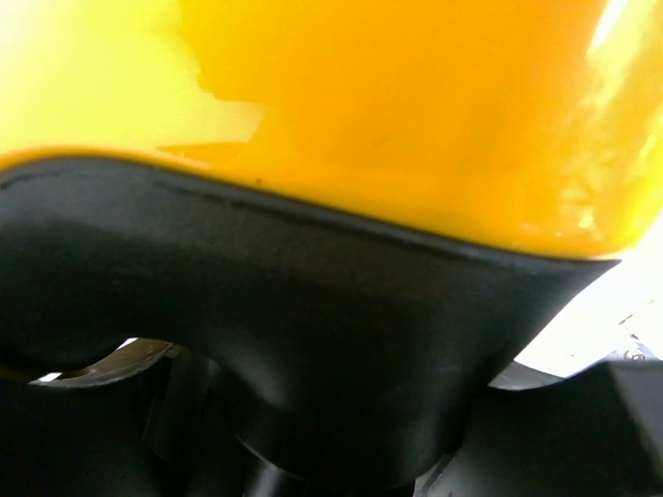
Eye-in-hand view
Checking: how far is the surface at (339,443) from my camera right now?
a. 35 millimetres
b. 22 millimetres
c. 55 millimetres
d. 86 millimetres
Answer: a.
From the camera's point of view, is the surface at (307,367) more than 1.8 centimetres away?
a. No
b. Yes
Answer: b.
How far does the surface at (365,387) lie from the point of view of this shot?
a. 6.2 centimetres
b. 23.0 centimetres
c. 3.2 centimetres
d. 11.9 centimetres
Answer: c.
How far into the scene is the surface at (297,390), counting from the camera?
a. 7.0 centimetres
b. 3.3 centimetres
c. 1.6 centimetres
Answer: b.
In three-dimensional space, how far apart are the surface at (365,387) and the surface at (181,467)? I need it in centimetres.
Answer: 1.8 centimetres
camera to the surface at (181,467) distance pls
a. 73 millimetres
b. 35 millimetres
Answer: b.
